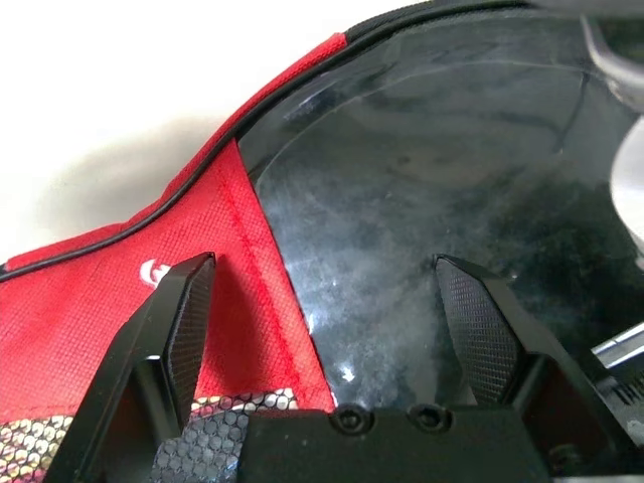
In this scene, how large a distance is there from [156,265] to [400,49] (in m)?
0.116

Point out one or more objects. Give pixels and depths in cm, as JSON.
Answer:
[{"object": "paddle", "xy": [434, 201], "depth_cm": 15.2}]

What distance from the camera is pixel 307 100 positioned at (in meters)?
0.145

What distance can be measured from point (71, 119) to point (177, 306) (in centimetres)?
10.2

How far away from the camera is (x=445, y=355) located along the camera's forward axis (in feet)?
0.452

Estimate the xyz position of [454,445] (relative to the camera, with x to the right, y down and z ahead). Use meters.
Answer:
(0.021, 0.032, 0.061)

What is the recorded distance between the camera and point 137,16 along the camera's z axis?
0.485 ft

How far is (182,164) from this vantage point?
0.478 feet

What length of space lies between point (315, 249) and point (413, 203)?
0.042 meters

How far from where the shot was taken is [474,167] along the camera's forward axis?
0.150 meters

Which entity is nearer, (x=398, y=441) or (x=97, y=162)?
(x=398, y=441)

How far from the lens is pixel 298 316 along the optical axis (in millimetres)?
147

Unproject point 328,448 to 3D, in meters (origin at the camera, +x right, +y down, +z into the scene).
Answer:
(0.002, 0.032, 0.060)

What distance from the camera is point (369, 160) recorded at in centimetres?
15.1

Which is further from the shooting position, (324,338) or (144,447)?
(324,338)

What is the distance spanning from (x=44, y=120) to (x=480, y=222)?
0.169 m

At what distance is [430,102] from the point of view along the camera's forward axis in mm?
147
